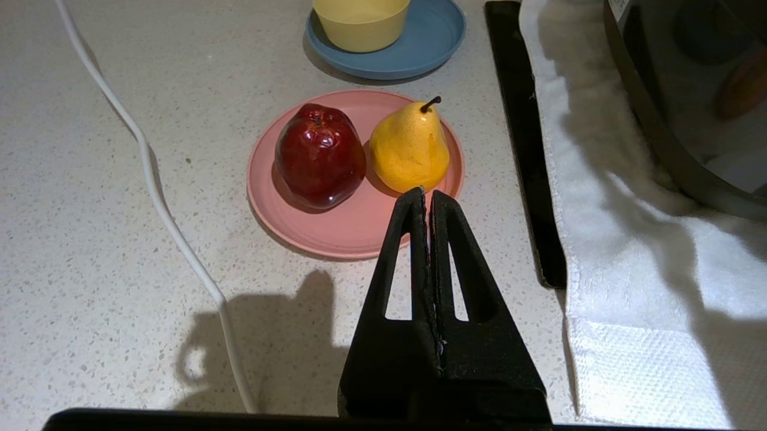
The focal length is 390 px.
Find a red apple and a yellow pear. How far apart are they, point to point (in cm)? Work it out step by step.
Red apple: at (320, 163), depth: about 30.0 cm
Yellow pear: at (408, 145), depth: about 31.4 cm
Difference across the image: about 7.0 cm
Depth difference = 31.4 - 30.0 = 1.4 cm
Total distance = sqrt(difference across the image^2 + depth difference^2) = sqrt(7.0^2 + 1.4^2) = 7.1 cm
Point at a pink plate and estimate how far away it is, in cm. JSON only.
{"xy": [342, 232], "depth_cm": 34.2}
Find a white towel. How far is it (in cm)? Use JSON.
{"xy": [667, 313], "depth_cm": 30.2}
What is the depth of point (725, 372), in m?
0.280
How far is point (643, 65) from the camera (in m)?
0.361
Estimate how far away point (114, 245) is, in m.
0.343
